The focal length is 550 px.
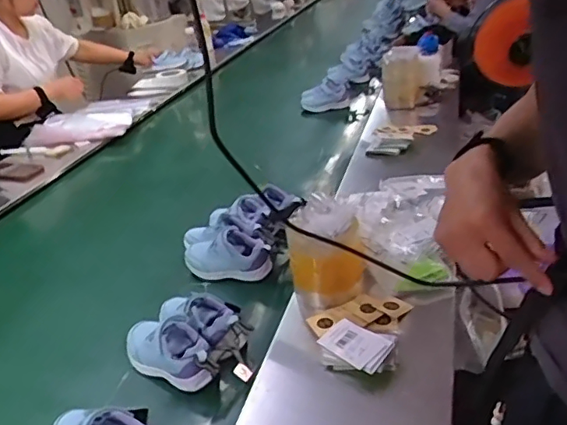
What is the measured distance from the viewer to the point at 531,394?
543 millimetres

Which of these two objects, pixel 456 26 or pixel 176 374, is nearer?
pixel 176 374

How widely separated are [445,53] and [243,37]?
3.433 feet

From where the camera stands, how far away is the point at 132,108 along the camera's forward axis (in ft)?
5.489

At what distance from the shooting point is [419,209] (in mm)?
976

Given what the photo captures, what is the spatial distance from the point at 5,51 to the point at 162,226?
946 mm

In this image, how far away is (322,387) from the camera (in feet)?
2.255

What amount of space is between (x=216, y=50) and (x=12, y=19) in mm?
987

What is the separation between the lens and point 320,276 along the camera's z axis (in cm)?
78.7

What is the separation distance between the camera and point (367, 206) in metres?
0.905

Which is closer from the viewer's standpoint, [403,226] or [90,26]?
[403,226]

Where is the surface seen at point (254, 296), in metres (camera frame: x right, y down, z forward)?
(-0.049, 0.143, 0.933)

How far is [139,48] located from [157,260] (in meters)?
1.395

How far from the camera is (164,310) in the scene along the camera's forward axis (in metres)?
0.825

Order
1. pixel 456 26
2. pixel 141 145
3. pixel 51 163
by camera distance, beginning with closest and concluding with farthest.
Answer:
pixel 51 163, pixel 141 145, pixel 456 26

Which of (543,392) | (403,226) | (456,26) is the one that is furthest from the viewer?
(456,26)

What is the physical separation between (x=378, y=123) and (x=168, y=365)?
96.4 cm

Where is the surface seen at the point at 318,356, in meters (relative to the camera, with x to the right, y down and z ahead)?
(0.046, 0.186, 0.709)

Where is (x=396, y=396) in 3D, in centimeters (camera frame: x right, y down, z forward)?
(13.5, 22.0, 65.7)

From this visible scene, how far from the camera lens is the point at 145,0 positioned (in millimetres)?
2300

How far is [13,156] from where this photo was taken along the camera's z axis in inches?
60.24

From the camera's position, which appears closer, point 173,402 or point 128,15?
point 173,402

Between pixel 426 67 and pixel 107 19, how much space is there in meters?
1.383
